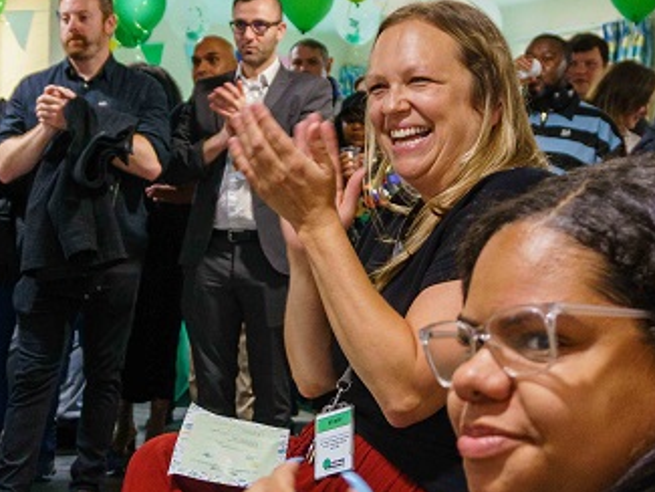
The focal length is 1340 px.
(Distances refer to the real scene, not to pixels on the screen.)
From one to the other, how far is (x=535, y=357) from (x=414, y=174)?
109cm

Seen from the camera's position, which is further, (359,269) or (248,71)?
(248,71)

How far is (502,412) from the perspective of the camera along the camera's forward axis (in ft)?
3.15

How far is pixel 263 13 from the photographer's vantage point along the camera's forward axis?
4.23m

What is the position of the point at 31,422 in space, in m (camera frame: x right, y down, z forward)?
(-0.86, 0.51, 3.84)

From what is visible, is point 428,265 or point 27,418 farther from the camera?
point 27,418

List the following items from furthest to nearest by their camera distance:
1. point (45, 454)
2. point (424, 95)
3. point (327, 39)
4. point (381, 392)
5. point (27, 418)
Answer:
1. point (327, 39)
2. point (45, 454)
3. point (27, 418)
4. point (424, 95)
5. point (381, 392)

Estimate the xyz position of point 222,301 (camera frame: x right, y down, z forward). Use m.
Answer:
(-0.32, 0.17, 4.13)

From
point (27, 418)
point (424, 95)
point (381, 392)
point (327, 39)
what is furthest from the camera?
point (327, 39)

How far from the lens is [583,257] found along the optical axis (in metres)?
0.96

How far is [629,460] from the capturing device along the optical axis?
94cm

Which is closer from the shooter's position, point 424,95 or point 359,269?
point 359,269

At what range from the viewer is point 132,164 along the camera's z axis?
3.95 meters

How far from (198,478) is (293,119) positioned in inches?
92.9

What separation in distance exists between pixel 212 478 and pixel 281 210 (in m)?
0.38

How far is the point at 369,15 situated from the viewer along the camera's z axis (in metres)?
8.15

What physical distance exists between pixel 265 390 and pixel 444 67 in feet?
7.16

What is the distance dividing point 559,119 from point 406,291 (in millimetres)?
2260

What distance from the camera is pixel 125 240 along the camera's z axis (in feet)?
13.3

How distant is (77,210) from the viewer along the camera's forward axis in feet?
12.6

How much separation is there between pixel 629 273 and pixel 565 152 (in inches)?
118

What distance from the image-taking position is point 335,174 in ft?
5.98

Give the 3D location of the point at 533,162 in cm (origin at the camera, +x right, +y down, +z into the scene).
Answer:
(30, -12, 201)
